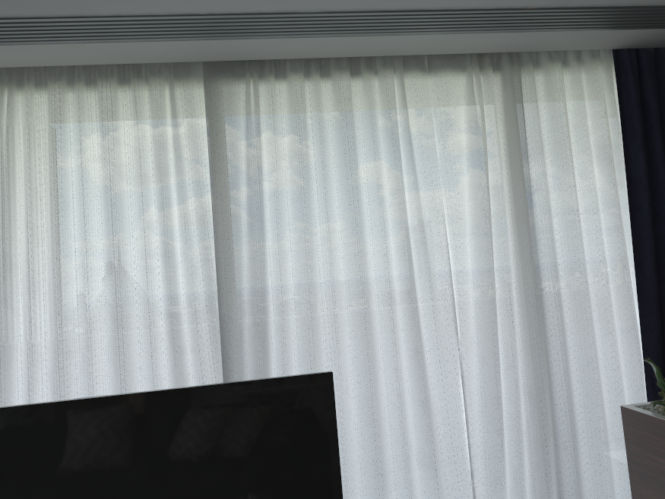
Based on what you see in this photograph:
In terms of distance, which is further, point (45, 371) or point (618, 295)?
point (618, 295)

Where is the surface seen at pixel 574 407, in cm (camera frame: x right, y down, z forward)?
(118, 77, 333)

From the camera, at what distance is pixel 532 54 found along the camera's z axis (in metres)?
3.38

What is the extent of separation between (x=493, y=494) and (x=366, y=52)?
7.03ft

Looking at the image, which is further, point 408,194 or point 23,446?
point 408,194

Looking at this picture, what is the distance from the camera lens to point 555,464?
3.29m

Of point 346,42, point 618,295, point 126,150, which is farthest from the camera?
point 618,295

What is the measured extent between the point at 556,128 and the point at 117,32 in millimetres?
2125

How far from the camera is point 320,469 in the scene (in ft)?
5.84

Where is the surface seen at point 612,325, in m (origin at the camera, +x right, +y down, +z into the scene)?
(1.38, 0.37, 3.33)

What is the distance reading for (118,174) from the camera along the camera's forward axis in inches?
119

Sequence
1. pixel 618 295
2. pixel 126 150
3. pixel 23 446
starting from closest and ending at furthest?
pixel 23 446 → pixel 126 150 → pixel 618 295

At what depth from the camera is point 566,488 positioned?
10.8 feet

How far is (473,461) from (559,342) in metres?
0.70

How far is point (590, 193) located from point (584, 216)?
4.8 inches

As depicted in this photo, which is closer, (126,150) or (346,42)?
(346,42)

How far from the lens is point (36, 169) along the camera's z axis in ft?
9.89

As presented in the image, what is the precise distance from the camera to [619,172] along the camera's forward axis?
3.39 meters

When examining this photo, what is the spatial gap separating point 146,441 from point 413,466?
1.76 m

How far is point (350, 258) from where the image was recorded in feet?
10.4

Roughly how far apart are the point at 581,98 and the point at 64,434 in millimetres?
2831

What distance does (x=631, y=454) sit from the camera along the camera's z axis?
99.1 inches

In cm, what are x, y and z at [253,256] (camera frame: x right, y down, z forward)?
(-36, 3, 305)
